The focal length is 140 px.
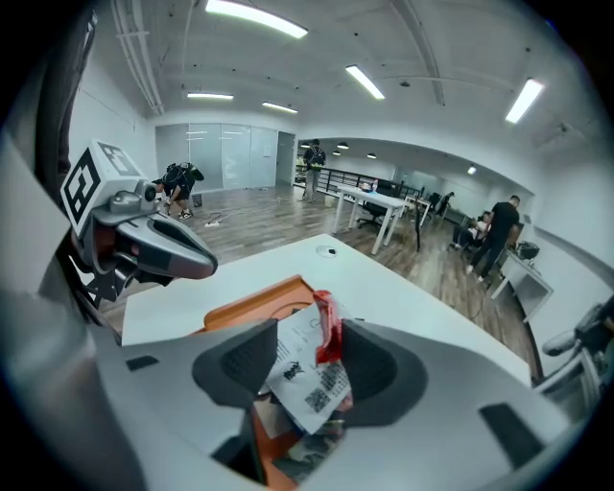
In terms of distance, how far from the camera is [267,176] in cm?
531.6

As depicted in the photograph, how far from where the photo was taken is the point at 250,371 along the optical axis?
68mm

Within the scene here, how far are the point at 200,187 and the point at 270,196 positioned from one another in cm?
247.3

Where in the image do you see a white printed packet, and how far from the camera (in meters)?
(308, 380), 0.077 meters

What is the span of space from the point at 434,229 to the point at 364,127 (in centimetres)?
379.3

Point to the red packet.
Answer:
(327, 327)

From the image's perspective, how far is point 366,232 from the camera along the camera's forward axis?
8.322ft

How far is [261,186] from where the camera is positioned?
17.503ft

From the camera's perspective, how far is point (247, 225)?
2282mm

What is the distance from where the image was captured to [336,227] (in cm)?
228.1

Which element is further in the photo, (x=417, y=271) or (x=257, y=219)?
(x=257, y=219)

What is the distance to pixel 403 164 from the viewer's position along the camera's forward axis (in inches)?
160.06

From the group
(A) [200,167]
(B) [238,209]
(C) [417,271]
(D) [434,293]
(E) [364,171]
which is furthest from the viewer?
(E) [364,171]

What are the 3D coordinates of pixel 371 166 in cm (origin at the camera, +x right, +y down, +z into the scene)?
(238.8, -315.3, 481.0)

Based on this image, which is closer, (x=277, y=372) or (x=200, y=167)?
(x=277, y=372)

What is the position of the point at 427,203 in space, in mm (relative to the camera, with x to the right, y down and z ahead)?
(3530, -1360, 3504)

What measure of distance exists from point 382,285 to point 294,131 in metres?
6.845

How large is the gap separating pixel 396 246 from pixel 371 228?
2.190 feet

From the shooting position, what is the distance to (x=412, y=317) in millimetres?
250
